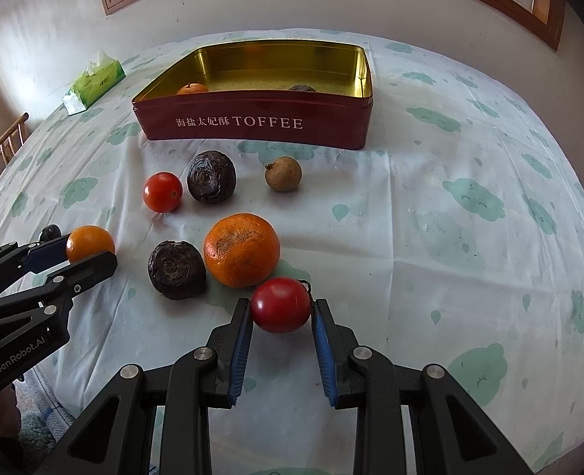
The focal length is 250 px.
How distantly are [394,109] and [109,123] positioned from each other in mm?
393

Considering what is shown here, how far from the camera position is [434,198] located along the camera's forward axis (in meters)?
0.175

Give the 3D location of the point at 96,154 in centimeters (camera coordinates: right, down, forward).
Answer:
(-24.7, -10.8, 23.0)

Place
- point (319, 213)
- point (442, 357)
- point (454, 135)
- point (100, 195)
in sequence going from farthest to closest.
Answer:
1. point (454, 135)
2. point (100, 195)
3. point (319, 213)
4. point (442, 357)

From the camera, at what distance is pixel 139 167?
20.5 centimetres

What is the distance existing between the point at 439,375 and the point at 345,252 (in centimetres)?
9.9

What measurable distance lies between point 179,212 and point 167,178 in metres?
0.028

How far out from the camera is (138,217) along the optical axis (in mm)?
172

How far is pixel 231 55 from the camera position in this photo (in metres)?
0.286

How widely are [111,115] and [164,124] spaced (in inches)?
7.66

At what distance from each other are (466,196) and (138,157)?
0.318 meters

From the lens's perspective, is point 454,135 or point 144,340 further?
point 454,135

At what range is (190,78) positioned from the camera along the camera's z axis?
0.932ft

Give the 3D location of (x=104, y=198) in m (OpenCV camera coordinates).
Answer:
(-0.179, -0.039, 0.187)

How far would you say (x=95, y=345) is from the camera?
11.9 cm

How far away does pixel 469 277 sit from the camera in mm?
140

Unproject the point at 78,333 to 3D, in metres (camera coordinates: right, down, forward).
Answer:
(-0.156, 0.070, 0.121)

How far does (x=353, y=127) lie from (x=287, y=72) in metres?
0.188

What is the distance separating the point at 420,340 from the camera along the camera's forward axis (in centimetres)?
12.3

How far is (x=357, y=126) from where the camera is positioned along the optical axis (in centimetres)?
18.3

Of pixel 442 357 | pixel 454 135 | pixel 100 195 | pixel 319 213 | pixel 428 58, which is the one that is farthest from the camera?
pixel 428 58
